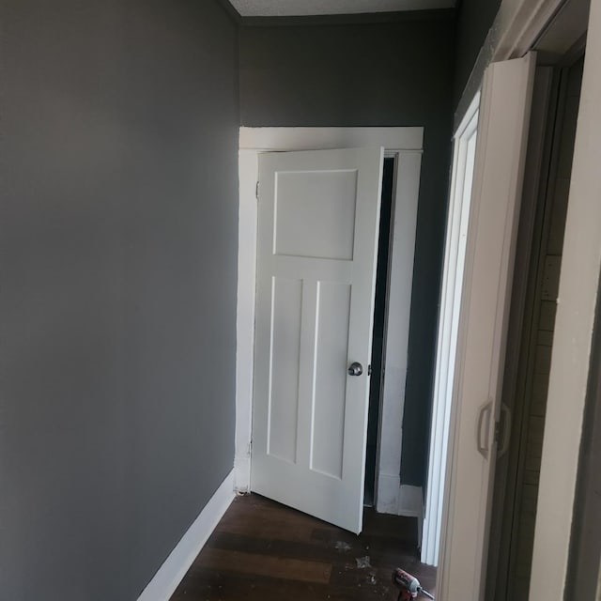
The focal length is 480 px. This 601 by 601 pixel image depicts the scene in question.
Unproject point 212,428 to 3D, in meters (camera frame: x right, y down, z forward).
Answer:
(-0.46, 0.67, 2.49)

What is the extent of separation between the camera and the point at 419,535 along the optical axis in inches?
96.0

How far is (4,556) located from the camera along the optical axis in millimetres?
1147

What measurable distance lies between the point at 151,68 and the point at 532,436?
174 centimetres

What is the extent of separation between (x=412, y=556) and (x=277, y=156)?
2156mm

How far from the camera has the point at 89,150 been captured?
54.0 inches

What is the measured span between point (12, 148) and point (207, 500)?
193 cm

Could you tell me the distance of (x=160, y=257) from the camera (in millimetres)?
1828

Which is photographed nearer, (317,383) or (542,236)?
(542,236)

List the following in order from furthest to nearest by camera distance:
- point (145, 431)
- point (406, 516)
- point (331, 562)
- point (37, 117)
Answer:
point (406, 516) → point (331, 562) → point (145, 431) → point (37, 117)

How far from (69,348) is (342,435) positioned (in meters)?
1.59

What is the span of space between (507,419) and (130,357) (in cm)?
121

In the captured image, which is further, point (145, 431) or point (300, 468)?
point (300, 468)

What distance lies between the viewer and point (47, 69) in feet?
3.91

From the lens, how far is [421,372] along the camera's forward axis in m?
2.62

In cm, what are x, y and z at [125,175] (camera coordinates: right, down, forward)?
(-57, -41, 156)

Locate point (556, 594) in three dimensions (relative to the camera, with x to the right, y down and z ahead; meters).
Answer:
(0.30, 0.34, 0.56)

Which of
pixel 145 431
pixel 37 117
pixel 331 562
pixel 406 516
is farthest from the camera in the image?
pixel 406 516

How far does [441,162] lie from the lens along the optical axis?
2.47 m

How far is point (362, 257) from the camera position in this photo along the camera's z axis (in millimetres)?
2379

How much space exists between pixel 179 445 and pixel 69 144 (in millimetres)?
1329

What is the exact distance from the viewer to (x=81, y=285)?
1363 mm
